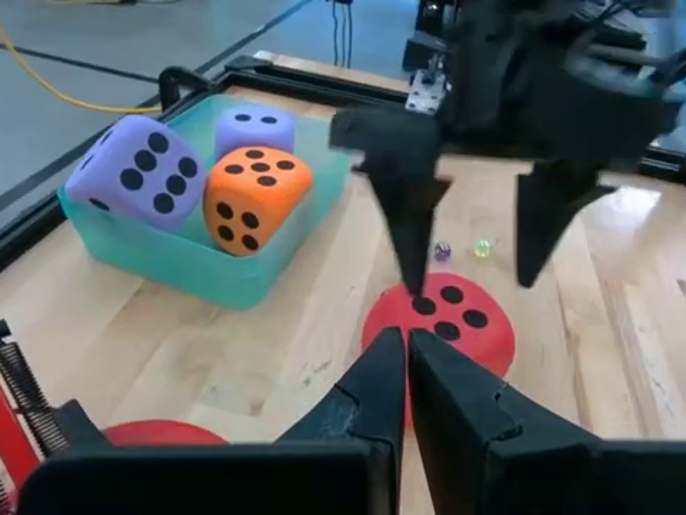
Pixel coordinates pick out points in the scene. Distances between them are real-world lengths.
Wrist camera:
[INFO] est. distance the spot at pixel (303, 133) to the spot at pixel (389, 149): 37.0 cm
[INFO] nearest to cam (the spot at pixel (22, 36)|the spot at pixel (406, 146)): the spot at pixel (406, 146)
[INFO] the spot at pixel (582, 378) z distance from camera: 37.3 cm
